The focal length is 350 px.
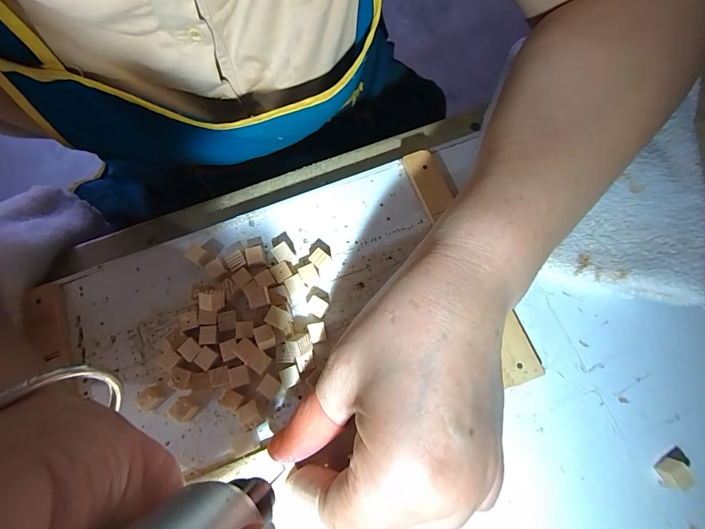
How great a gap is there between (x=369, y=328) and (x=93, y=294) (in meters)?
0.19

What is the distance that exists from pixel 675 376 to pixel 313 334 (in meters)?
0.20

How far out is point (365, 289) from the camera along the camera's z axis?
0.21m

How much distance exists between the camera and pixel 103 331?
214mm

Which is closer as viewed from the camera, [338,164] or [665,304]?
[665,304]

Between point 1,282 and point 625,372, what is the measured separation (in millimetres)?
366

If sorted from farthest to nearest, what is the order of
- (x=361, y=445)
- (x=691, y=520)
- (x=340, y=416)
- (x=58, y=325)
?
(x=58, y=325)
(x=691, y=520)
(x=340, y=416)
(x=361, y=445)

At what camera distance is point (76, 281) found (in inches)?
8.77

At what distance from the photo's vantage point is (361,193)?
23.5 centimetres

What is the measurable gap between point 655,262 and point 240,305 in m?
0.23

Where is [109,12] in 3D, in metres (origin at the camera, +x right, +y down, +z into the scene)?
(-0.110, -0.114, 0.158)

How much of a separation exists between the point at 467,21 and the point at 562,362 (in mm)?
1235

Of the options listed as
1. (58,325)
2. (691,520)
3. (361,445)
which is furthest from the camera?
(58,325)

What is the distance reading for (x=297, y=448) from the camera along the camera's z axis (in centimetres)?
16.4

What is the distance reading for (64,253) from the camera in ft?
0.81

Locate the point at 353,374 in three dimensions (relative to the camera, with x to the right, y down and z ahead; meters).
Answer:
(0.000, 0.045, 0.144)

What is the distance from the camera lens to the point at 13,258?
0.22 meters

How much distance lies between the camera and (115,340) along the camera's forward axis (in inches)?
8.34

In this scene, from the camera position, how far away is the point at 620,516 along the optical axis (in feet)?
0.58

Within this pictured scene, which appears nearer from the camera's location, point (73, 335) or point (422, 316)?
point (422, 316)

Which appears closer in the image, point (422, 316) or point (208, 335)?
point (422, 316)

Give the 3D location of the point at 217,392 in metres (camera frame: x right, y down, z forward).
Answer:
(-0.078, 0.074, 0.201)

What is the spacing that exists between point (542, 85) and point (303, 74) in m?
0.14
